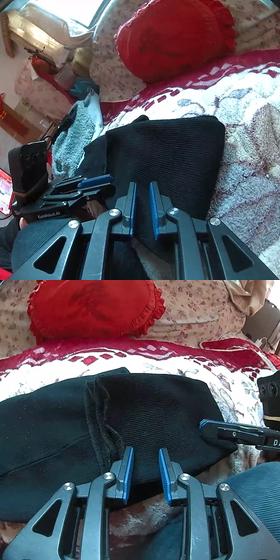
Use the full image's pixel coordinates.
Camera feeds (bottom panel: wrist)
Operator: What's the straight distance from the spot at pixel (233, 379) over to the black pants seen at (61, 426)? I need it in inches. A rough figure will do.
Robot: 15
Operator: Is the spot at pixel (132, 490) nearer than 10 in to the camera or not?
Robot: yes
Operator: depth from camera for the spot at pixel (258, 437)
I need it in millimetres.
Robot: 92
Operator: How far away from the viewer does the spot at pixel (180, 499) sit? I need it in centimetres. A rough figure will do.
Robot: 6
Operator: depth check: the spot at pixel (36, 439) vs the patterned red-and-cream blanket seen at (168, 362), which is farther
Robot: patterned red-and-cream blanket seen at (168, 362)
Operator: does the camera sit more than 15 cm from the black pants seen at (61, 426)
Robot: no
